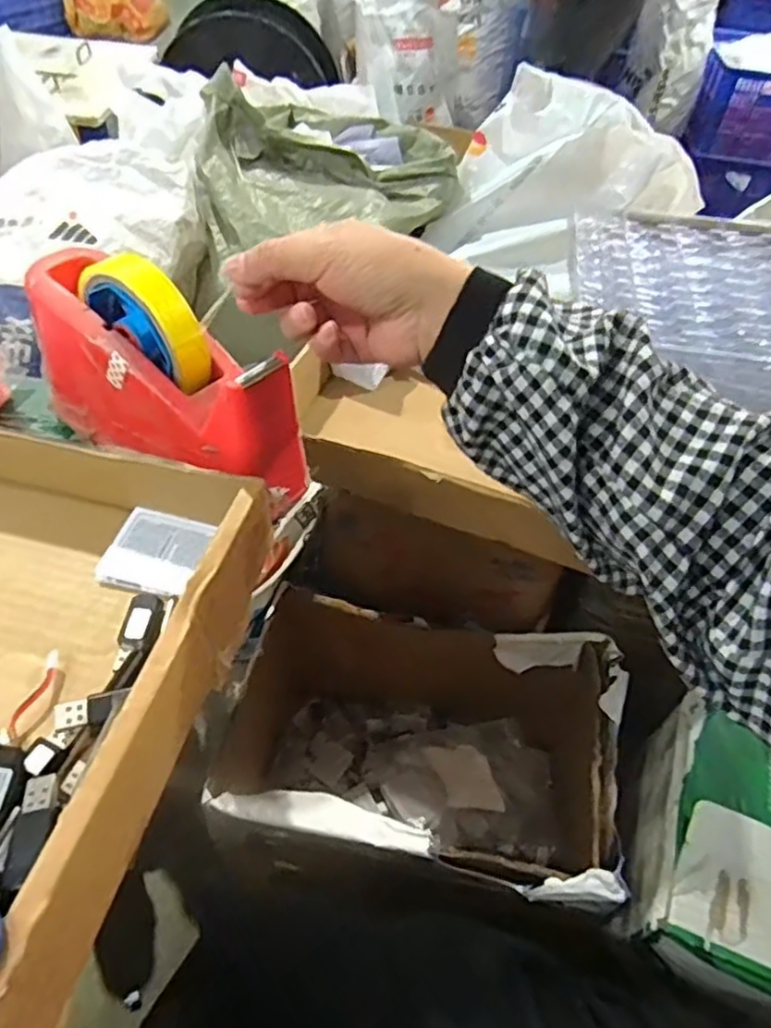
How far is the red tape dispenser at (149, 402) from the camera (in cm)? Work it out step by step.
Edges: (29, 306), (307, 463)
Physical size ≈ 19.6 cm
Size in the image = √((307 − 29)² + (463 − 306)²) = 319 px
Focal length ≈ 670 px
Distance = focal length × physical size / size in the image = 670 × 19.6 / 319 = 41.2 cm
